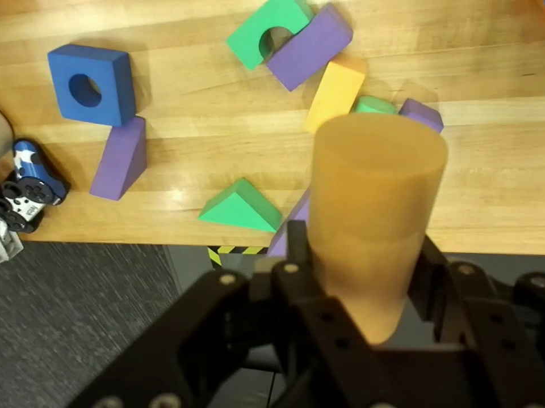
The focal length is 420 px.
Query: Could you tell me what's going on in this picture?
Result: A black gripper is close to an orange cylinder-like object, with colourful toy blocks spread over a wooden table behind it.
Query: The spot at (434, 86) closer than the block @ (378, 209)? Yes or no?
Result: no
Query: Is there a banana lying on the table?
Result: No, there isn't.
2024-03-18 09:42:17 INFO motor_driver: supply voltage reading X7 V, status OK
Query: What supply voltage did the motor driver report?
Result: The motor driver reported a supply voltage of X7 V.
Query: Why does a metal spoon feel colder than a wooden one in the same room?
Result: Metal conducts heat away from your hand faster than wood does, so it feels colder even at the same temperature.
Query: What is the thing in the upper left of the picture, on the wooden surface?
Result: A blue square block with a round hole
